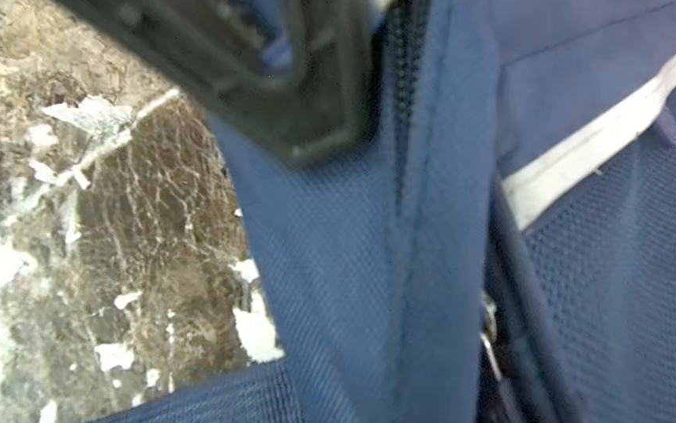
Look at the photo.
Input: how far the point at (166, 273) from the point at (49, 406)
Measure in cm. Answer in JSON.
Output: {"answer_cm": 4.7}
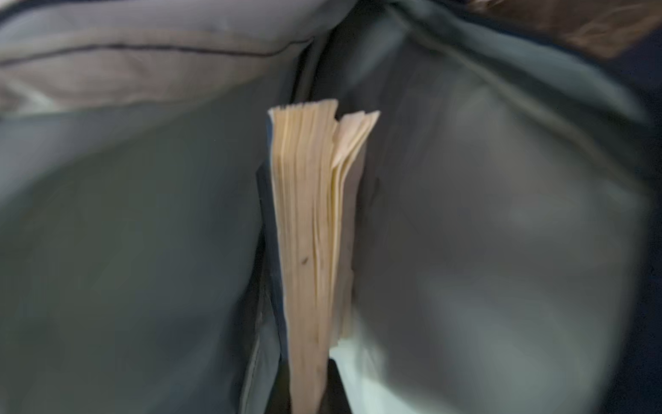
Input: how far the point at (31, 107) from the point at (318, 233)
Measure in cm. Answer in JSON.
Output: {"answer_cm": 6.5}
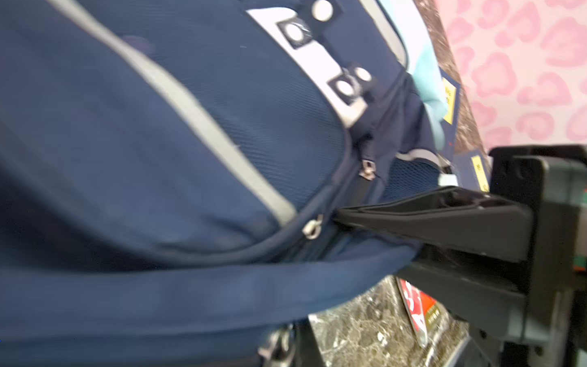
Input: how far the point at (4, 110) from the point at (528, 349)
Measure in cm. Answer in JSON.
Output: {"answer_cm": 20.6}
